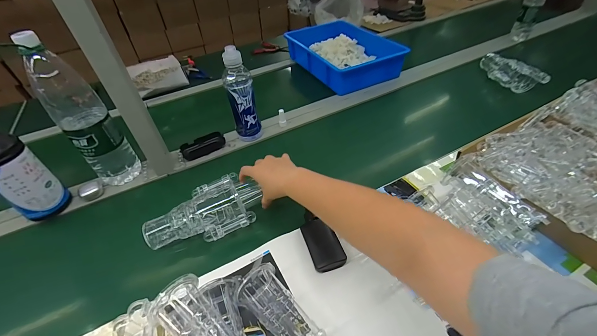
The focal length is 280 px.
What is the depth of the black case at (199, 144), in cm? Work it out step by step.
Opposite edges: (182, 154), (224, 137)
Physical size ≈ 12.0 cm
Size in the image = √((224 − 182)² + (154 − 137)²) = 45 px
Depth = focal length × physical size ÷ size in the image = 280 × 12.0 ÷ 45 = 74.7 cm
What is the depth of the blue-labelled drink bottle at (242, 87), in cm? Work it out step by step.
Opposite edges: (226, 45), (253, 140)
Physical size ≈ 24.4 cm
Size in the image = √((253 − 226)² + (140 − 45)²) = 99 px
Depth = focal length × physical size ÷ size in the image = 280 × 24.4 ÷ 99 = 69.0 cm
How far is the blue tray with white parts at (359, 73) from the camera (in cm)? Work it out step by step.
Opposite edges: (286, 32), (396, 77)
Physical size ≈ 43.0 cm
Size in the image = √((396 − 286)² + (77 − 32)²) = 119 px
Depth = focal length × physical size ÷ size in the image = 280 × 43.0 ÷ 119 = 101.2 cm
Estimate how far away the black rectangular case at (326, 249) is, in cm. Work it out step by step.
Opposite edges: (314, 219), (333, 269)
Physical size ≈ 9.4 cm
Size in the image = √((333 − 314)² + (269 − 219)²) = 53 px
Depth = focal length × physical size ÷ size in the image = 280 × 9.4 ÷ 53 = 49.7 cm
